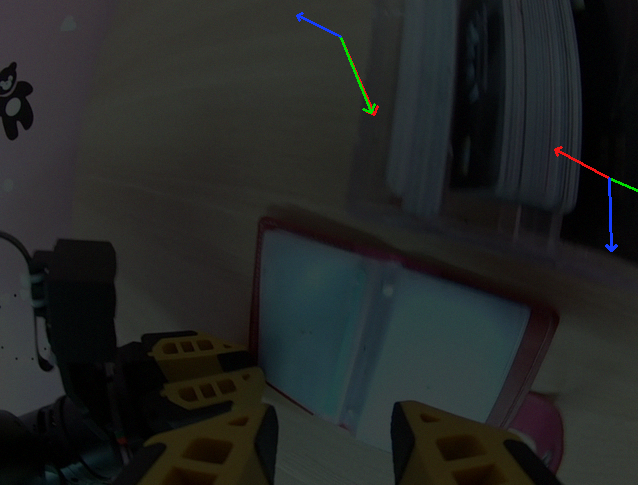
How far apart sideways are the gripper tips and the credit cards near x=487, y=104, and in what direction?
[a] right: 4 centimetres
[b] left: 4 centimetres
a
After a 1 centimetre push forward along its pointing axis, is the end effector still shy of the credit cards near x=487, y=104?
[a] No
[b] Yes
b
